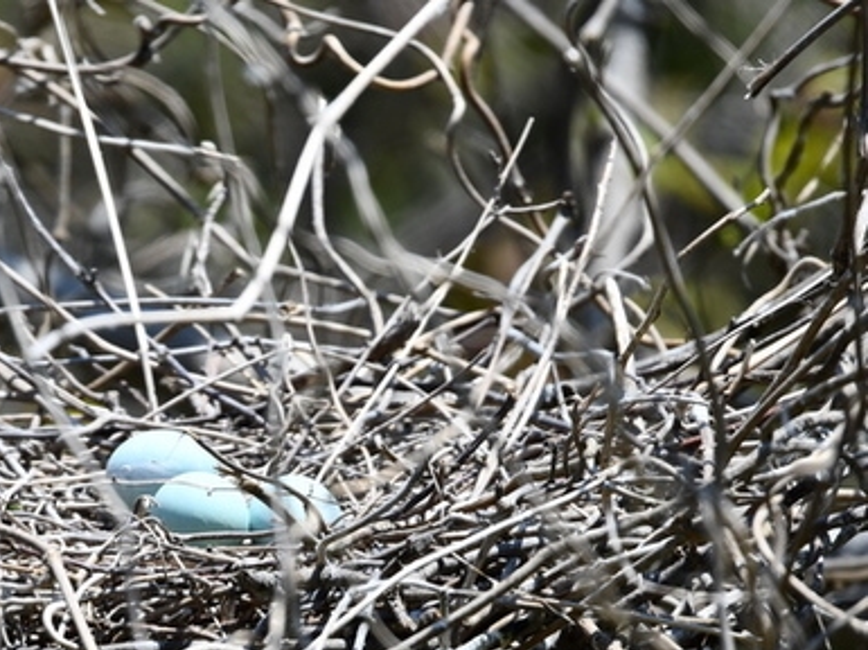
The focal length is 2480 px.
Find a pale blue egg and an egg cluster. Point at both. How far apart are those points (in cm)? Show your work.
Pale blue egg: pixel (156, 461), depth ~ 96.9 cm
Egg cluster: pixel (213, 490), depth ~ 92.1 cm
Offset across the image ~ 2.4 cm
Depth offset = 96.9 - 92.1 = 4.8 cm
Distance = sqrt(offset across the image**2 + depth offset**2) = sqrt(2.4**2 + 4.8**2) = 5.4 cm
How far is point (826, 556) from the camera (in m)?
0.841
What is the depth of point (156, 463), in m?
0.969
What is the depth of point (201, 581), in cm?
85.3
